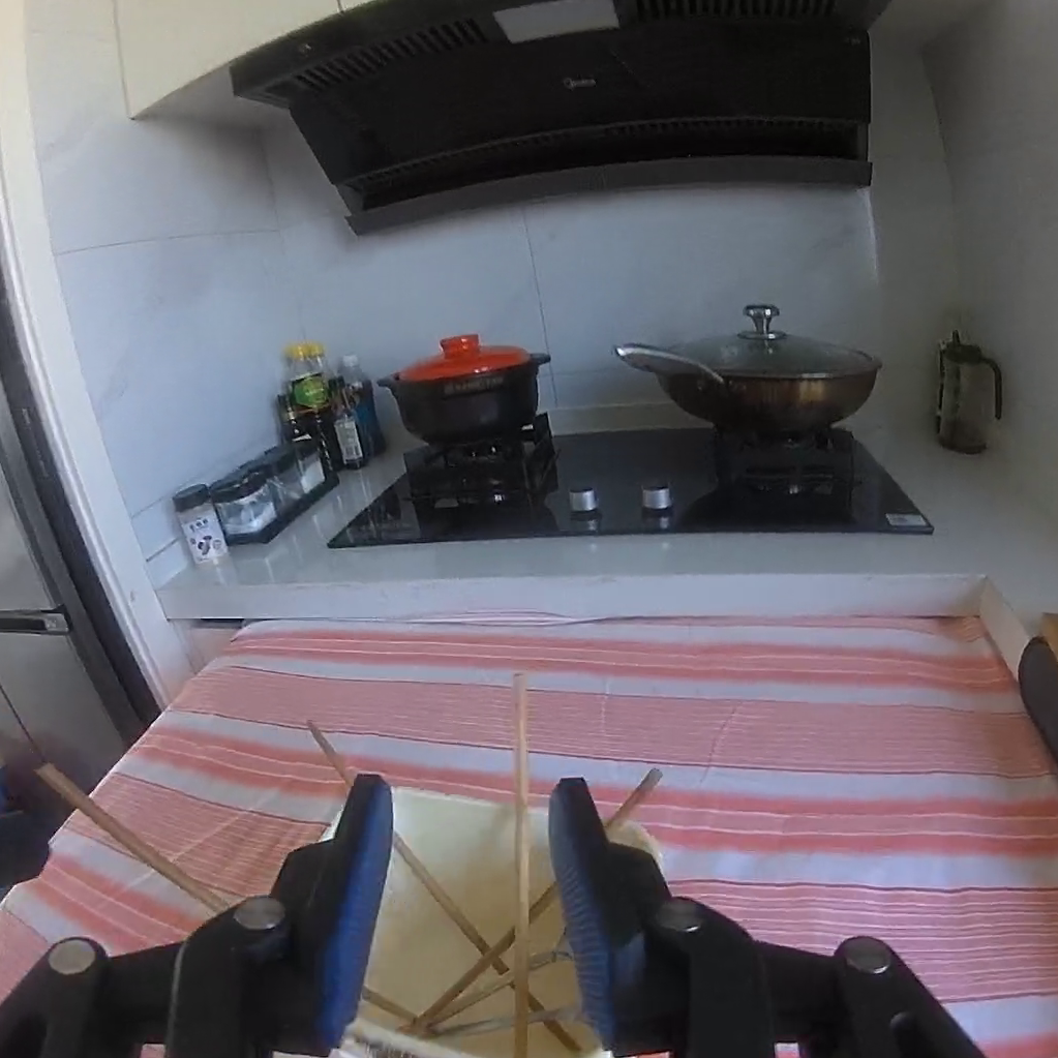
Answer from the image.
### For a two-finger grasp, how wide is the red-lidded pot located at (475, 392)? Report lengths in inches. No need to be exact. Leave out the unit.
8

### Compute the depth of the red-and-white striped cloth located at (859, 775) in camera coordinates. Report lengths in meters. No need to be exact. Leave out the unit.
0.40

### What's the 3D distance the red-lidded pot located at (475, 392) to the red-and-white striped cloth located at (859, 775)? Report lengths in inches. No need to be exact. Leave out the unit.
26

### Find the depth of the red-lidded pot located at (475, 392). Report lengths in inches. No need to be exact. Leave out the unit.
32

